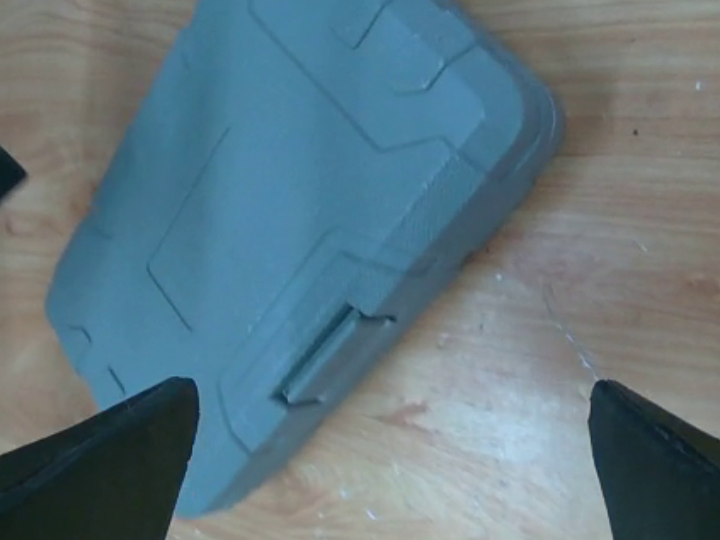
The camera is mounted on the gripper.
The camera's distance to the spot at pixel column 7, row 375 comes out to 389 mm.
The camera's distance to the spot at pixel column 523, row 80 comes out to 174 mm.
As far as I can tell, the spot at pixel column 174, row 133 is 231 mm from the camera.
In camera coordinates, the spot at pixel column 172, row 19 has a depth of 299 mm.
From the camera's viewpoint, the farther of the spot at pixel column 514, row 160 and the spot at pixel column 606, row 431 is the spot at pixel column 514, row 160.
Looking through the camera, the spot at pixel column 80, row 24 is about 334 mm away.
